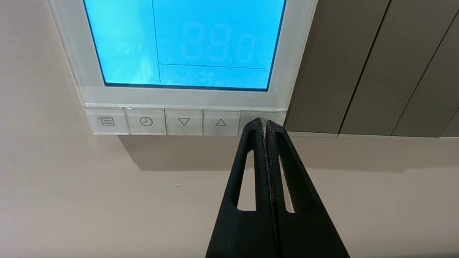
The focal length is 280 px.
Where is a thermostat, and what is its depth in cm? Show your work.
Position in the image: (184, 48)
Opposite edges: (67, 58), (301, 58)
Size in pixels = 301 − 67 = 234 px
Physical size ≈ 8.6 cm
Distance = focal length × physical size ÷ size in pixels = 280 × 8.6 ÷ 234 = 10.3 cm
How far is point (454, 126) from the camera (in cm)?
14.1
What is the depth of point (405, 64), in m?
0.115
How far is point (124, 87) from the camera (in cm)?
10.8
